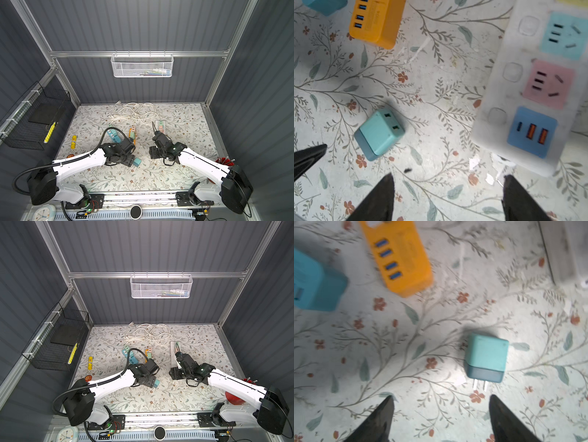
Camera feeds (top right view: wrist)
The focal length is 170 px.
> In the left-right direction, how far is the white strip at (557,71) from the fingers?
9.6 centimetres right, roughly.
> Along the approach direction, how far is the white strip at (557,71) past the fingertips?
7.6 centimetres forward.
